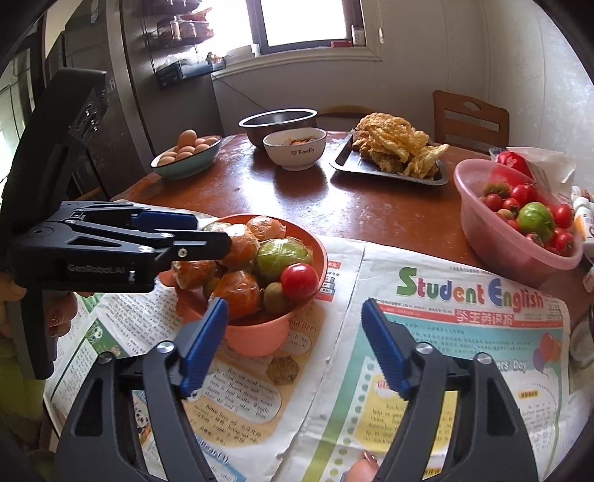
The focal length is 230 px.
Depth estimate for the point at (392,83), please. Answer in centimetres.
83.6 cm
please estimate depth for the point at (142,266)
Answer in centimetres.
8.0 cm
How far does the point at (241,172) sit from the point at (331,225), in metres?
0.242 m
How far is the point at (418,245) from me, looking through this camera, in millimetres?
228 mm
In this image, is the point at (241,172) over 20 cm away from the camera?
yes
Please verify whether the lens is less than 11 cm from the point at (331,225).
no
